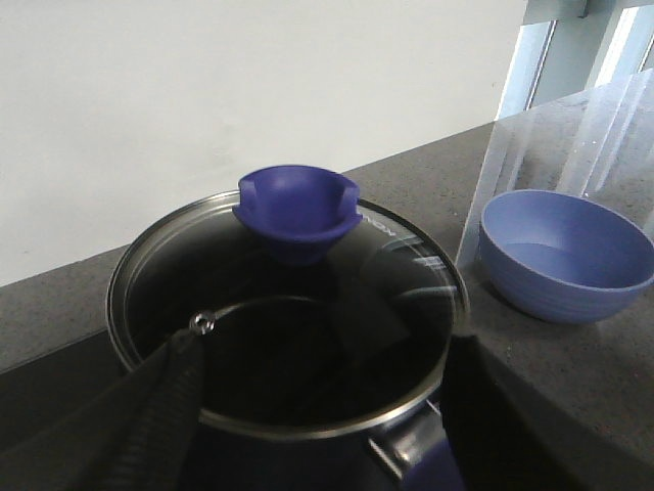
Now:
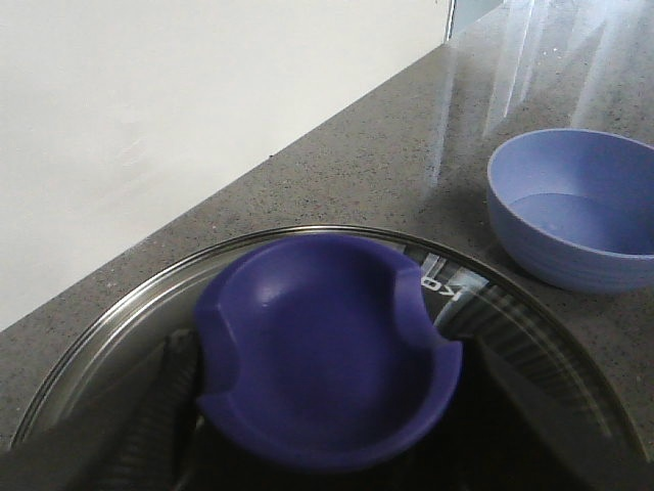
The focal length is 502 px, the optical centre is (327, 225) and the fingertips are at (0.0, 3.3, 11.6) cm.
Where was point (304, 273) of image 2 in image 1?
[299, 180]
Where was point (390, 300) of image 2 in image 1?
[339, 202]
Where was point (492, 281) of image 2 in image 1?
[426, 242]
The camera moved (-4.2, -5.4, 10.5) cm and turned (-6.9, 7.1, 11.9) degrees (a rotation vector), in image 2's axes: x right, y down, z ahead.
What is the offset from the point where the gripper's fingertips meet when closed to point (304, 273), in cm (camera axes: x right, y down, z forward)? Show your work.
Match in image 1: (299, 180)
Lens distortion: small
With the camera's turn undone = (299, 180) rotated by (6.9, -7.1, -11.9) degrees = (220, 131)
Parallax in y = 131 - 273 = -142 px
Pixels from centre = 131 - 225 = -94 px
Depth = (focal length * move down - pixels from centre * move ahead) / parallax = (502 * (-5.4) - (-94) * 10.5) / (-142) = (-2710.8 - (-987)) / (-142) = -1723.8 / (-142) = 12.1 cm
Right of the camera = (x - centre x) * depth / focal length = (304 - 327) * 12.1 / 502 = -0.6 cm
Down from the camera = (y - centre y) * depth / focal length = (273 - 225) * 12.1 / 502 = 1.2 cm
From the fingertips = (right, down, depth) - fingertips = (-0.6, 1.2, 12.1) - (0.0, 3.3, 11.6) = (-0.6, -2.1, 0.5) cm
If I closed now, would that point be between the fingertips? no
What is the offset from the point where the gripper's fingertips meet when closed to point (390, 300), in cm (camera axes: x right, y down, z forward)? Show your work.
Match in image 1: (339, 202)
Lens distortion: small
With the camera's turn undone = (339, 202) rotated by (6.9, -7.1, -11.9) degrees = (265, 145)
Parallax in y = 145 - 300 = -155 px
Pixels from centre = 145 - 225 = -80 px
Depth = (focal length * move down - pixels from centre * move ahead) / parallax = (502 * (-5.4) - (-80) * 10.5) / (-155) = (-2710.8 - (-840)) / (-155) = -1870.8 / (-155) = 12.1 cm
Right of the camera = (x - centre x) * depth / focal length = (390 - 327) * 12.1 / 502 = 1.5 cm
Down from the camera = (y - centre y) * depth / focal length = (300 - 225) * 12.1 / 502 = 1.8 cm
From the fingertips = (right, down, depth) - fingertips = (1.5, 1.8, 12.1) - (0.0, 3.3, 11.6) = (1.5, -1.5, 0.5) cm
If I closed now, would that point be between the fingertips? maybe
